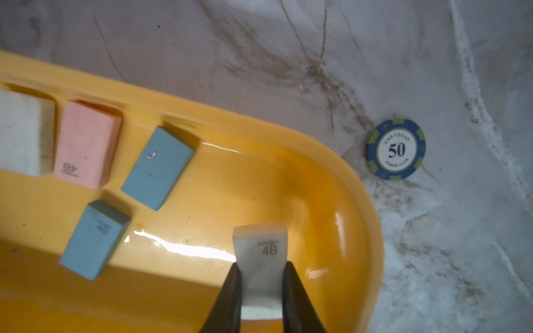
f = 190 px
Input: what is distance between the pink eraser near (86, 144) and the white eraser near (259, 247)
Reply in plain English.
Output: ~11.2 centimetres
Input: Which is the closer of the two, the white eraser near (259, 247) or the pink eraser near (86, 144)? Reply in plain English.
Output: The white eraser, by the look of it.
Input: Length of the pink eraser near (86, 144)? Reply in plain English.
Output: 4.5 centimetres, roughly.
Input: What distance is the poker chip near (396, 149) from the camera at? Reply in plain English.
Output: About 12.6 centimetres from the camera.
